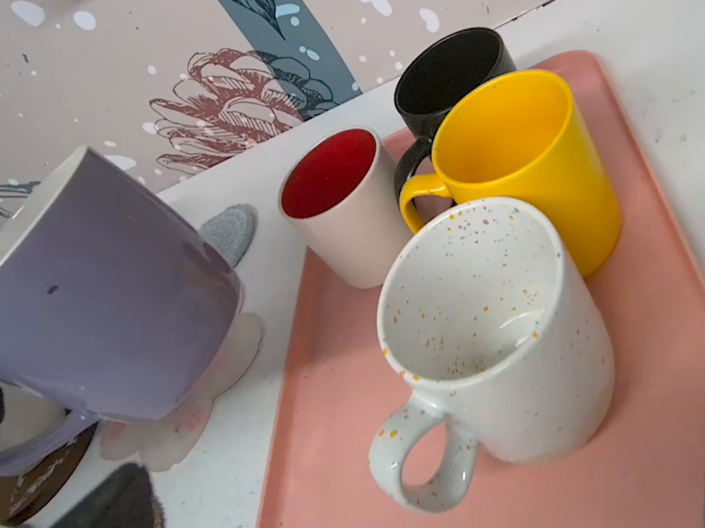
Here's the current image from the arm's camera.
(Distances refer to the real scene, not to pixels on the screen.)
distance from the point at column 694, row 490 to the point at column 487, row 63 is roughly 0.257 m
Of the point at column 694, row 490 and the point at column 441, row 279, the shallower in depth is the point at column 694, row 490.
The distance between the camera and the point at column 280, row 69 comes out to 0.652 m.
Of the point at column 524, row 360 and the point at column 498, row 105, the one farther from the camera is the point at column 498, row 105.
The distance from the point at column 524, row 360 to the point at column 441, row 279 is 0.087 m.
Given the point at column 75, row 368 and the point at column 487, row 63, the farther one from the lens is the point at column 487, row 63.
